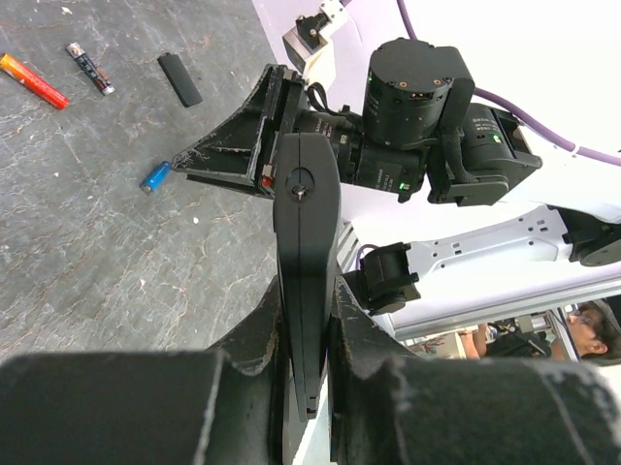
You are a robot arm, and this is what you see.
Prompt: What's the depth to pixel 587,290, in millimetres?
Response: Pixel 587,290 lies at roughly 759 mm from the camera.

Prompt: Find the distance between pixel 351,227 and the camera. I need it in millimetres.
Response: The depth of pixel 351,227 is 876 mm.

Prompt: So how far away from us is pixel 91,335 in this picture, in millimetres?
Response: The camera sees pixel 91,335 at a depth of 246 mm.

Prompt: At what distance from the camera does pixel 140,347 appear, in millimetres?
Response: Looking through the camera, pixel 140,347 is about 276 mm away.

Prompt: What's the range from the camera to pixel 556,285, in millimetres?
Response: The depth of pixel 556,285 is 791 mm.

